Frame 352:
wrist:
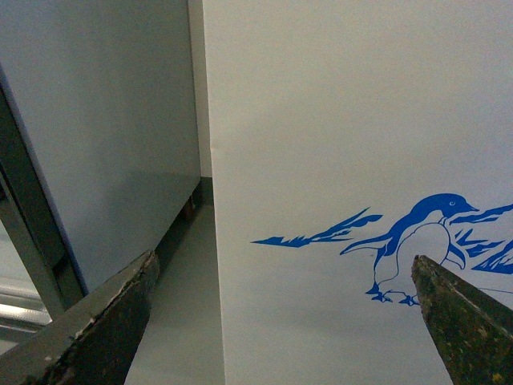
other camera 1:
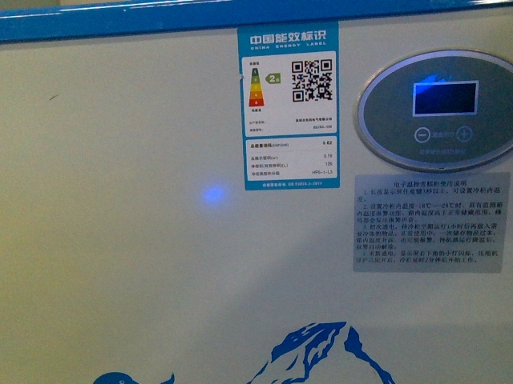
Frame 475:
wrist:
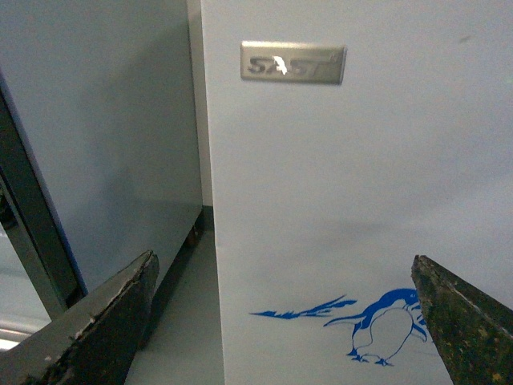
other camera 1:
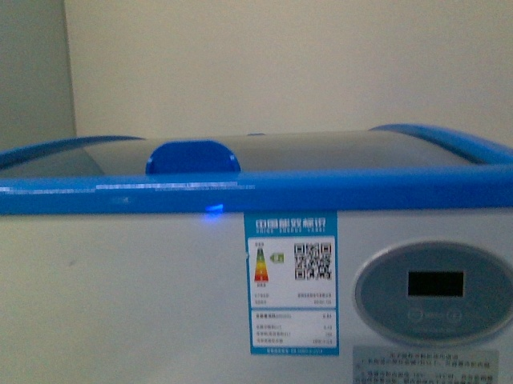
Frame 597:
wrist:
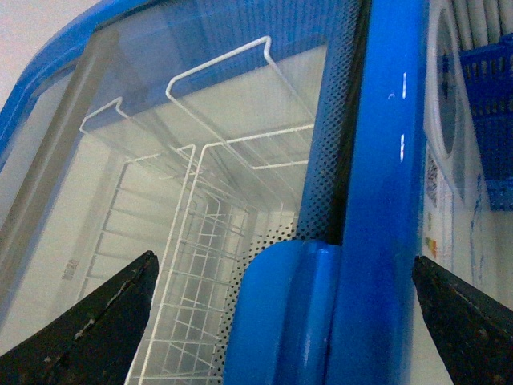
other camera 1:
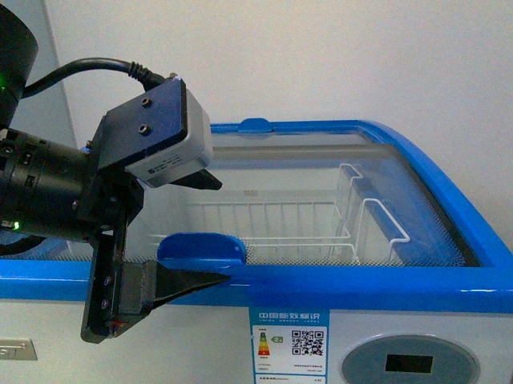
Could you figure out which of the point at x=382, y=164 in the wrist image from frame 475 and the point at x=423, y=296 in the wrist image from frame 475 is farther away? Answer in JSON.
{"answer": "point at x=382, y=164 in the wrist image from frame 475"}

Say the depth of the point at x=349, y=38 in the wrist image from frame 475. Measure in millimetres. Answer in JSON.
{"answer_mm": 211}

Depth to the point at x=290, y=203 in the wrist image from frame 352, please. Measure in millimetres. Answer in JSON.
{"answer_mm": 284}

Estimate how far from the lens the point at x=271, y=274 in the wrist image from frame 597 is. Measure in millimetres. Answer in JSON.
{"answer_mm": 130}

